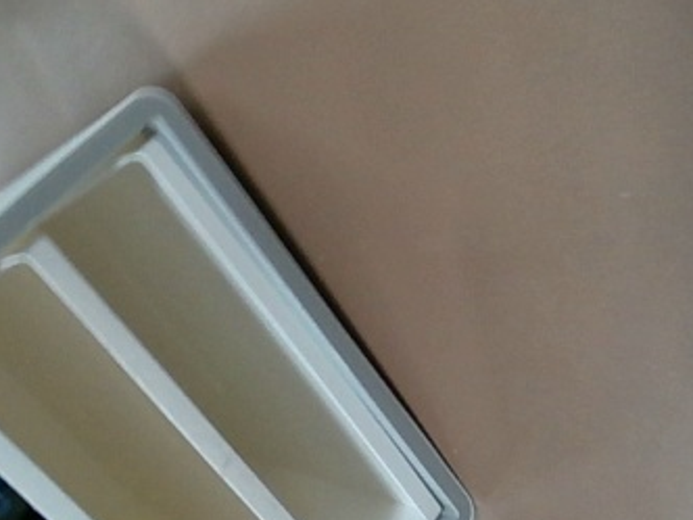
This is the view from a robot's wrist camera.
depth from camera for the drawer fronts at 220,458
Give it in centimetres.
35.6 cm
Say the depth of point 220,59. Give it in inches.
12.8 in
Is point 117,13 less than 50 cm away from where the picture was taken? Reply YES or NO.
YES
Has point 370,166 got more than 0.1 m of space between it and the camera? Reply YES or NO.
YES
